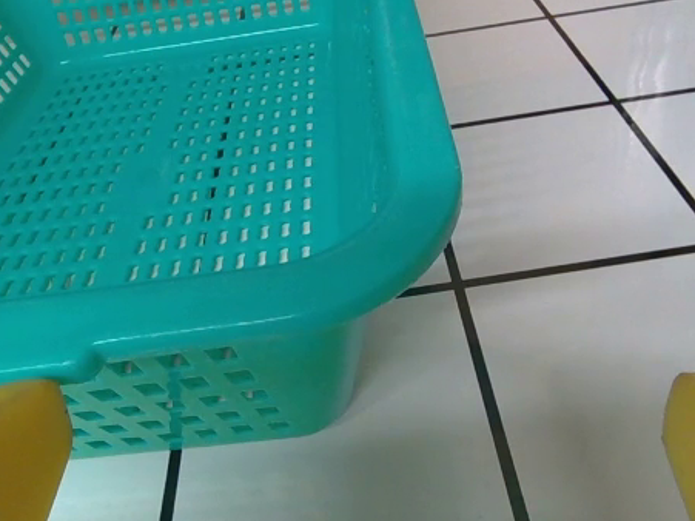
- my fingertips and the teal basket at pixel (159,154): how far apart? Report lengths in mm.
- About 250 mm.
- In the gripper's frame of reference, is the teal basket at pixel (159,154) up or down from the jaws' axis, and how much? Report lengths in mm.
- Down 54 mm.
